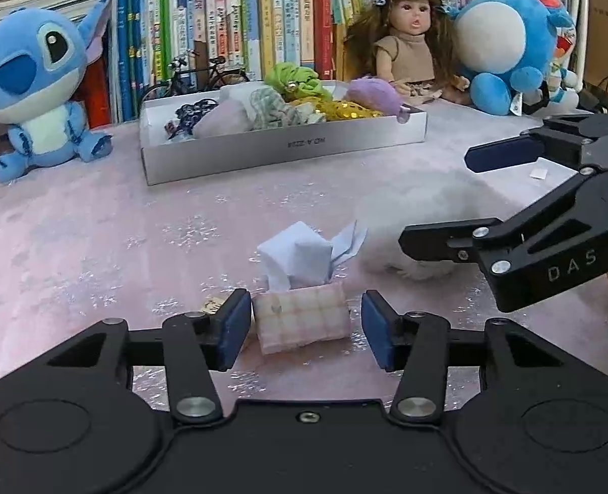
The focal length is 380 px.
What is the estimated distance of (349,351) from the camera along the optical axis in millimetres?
168

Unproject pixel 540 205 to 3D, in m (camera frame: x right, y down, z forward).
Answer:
(0.099, -0.015, 0.135)

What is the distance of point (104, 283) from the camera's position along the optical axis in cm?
20.1

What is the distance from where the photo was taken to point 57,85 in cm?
30.3

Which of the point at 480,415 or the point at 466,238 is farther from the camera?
the point at 466,238

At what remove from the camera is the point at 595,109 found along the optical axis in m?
0.58

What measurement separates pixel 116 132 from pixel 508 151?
44.3cm

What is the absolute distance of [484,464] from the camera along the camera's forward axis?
0.05 metres

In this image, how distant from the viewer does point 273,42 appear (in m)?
0.56

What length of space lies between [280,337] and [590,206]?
139mm

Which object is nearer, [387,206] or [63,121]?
[387,206]

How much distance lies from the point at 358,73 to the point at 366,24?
0.09m

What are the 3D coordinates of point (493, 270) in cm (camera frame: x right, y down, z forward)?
(6.7, 1.0, 12.2)

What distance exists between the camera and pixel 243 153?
32.4cm

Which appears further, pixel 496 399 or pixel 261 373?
pixel 261 373

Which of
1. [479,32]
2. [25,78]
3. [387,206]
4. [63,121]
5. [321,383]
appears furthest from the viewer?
[479,32]

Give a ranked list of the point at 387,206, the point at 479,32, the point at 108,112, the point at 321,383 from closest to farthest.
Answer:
the point at 321,383
the point at 387,206
the point at 108,112
the point at 479,32

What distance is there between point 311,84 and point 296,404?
42.7 centimetres

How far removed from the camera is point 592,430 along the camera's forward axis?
0.04m

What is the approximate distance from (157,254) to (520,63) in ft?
1.91

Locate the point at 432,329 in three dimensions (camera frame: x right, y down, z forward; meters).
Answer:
(0.033, 0.022, 0.093)

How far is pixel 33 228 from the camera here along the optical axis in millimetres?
244

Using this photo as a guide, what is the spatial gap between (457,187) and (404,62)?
1.359 ft
